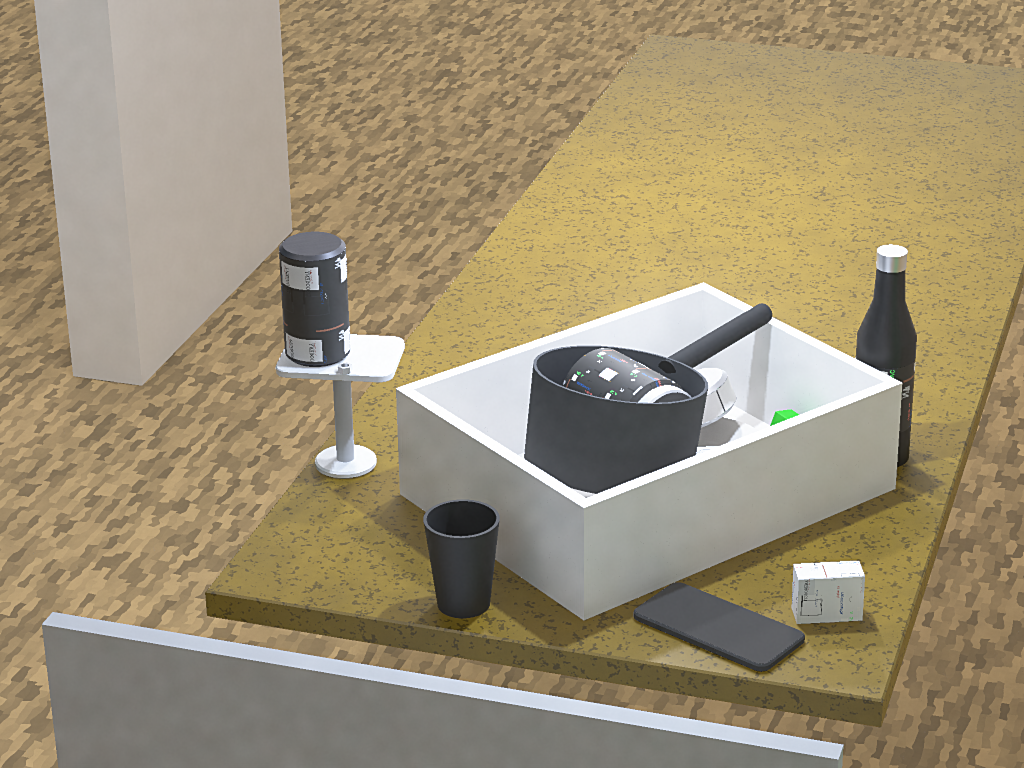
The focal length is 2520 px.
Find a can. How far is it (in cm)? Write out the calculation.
Pixel: (314, 298)
Edges: (311, 232), (317, 366)
Size in the image = √((317 − 311)² + (366 − 232)²) = 134 px
Actual size ≈ 13.3 cm
Depth = focal length × actual size ÷ size in the image = 2520 × 13.3 ÷ 134 = 250.1 cm
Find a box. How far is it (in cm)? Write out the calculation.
Pixel: (828, 592)
Edges: (792, 594), (863, 590)
Size in the image = √((863 − 792)² + (594 − 590)²) = 71 px
Actual size ≈ 6.5 cm
Depth = focal length × actual size ÷ size in the image = 2520 × 6.5 ÷ 71 = 230.7 cm
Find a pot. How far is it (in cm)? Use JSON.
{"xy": [618, 429], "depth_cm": 235.1}
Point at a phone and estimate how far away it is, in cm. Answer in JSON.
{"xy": [719, 626], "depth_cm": 230.2}
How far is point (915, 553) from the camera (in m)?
2.428
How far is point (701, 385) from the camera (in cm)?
244.1
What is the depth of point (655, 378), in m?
2.405
